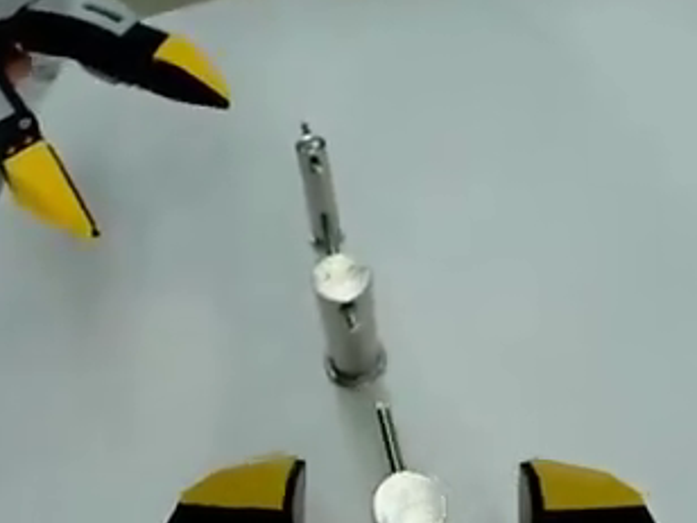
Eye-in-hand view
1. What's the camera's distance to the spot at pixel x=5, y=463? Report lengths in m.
0.181 metres
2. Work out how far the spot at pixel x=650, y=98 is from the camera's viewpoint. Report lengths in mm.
319 millimetres
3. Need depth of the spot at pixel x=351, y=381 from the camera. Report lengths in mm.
197 millimetres
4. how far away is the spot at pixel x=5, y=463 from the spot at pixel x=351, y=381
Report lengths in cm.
18.5 centimetres
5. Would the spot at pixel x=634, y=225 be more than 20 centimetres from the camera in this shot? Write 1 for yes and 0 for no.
1
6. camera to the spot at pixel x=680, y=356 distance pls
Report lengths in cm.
18.8 centimetres
